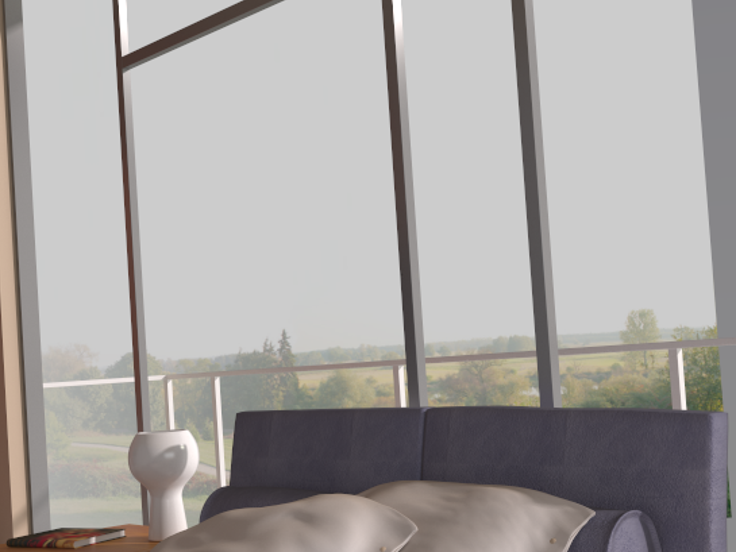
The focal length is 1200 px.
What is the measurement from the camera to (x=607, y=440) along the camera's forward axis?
101 inches

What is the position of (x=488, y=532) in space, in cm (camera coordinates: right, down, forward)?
(24, 52, 241)

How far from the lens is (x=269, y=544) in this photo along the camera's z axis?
2.52 m

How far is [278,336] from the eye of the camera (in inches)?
888

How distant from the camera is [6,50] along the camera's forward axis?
5.77 m

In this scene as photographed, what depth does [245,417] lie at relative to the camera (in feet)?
11.8

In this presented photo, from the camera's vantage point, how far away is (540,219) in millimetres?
3321

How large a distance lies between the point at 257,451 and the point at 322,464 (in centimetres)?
31

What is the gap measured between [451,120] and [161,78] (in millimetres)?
5563

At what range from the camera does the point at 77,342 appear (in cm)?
2246

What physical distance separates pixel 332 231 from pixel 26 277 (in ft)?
56.0

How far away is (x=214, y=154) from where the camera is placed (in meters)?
22.8

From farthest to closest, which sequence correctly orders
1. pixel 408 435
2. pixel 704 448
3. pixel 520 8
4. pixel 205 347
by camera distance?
pixel 205 347, pixel 520 8, pixel 408 435, pixel 704 448

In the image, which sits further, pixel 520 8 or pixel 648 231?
pixel 648 231

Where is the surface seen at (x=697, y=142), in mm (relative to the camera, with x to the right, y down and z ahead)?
(6328, -2564, 23008)

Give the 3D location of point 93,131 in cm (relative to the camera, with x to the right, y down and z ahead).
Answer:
(-517, -272, 2276)

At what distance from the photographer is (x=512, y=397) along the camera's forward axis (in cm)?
2258

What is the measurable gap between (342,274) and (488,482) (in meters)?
19.9

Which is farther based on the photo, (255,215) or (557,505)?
(255,215)

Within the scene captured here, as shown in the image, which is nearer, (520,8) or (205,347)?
(520,8)

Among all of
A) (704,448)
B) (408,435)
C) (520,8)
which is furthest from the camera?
(520,8)

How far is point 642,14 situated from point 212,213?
909 cm

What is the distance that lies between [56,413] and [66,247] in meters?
3.11
